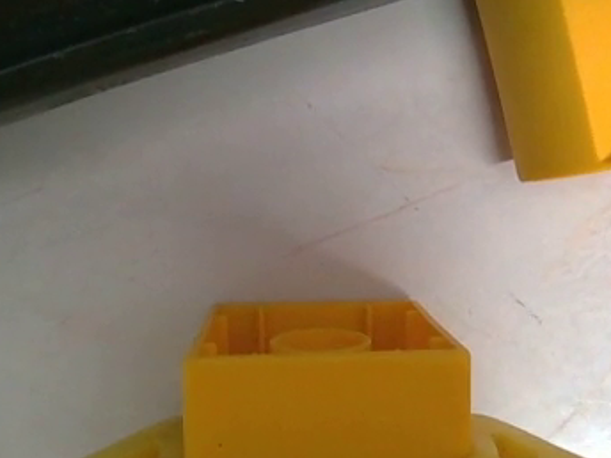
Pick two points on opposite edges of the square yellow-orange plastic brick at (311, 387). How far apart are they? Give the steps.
Physical span ≈ 3.1 cm
Edge pixels: (184, 390), (469, 385)
Span in the image = √((469 − 184)² + (390 − 385)²) = 285 px
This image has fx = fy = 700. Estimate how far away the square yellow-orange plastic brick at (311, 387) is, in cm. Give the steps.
Distance = focal length × physical span / span in the image = 700 × 3.1 / 285 = 7.6 cm
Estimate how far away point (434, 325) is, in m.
0.090
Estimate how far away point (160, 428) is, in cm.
8.7
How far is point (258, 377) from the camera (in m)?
0.075
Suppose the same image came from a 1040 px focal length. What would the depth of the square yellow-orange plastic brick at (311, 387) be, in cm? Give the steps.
Distance = focal length × physical span / span in the image = 1040 × 3.1 / 285 = 11.3 cm
